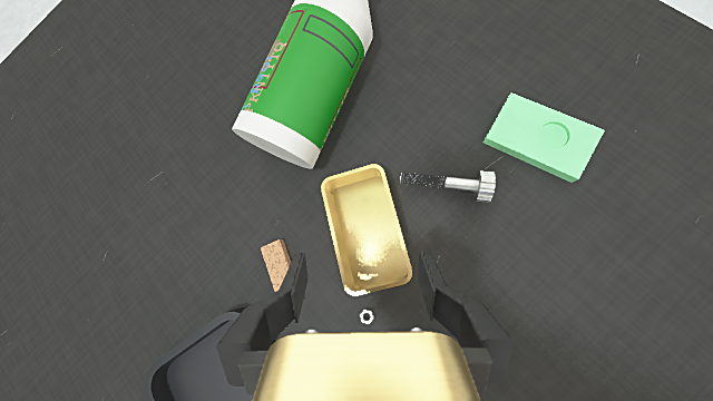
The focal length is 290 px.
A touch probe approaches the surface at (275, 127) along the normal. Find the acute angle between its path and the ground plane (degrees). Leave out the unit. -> 68
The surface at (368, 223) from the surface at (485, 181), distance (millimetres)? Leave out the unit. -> 97
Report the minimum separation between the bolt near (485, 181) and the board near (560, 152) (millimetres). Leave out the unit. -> 24
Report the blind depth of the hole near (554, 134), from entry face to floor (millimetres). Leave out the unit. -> 4
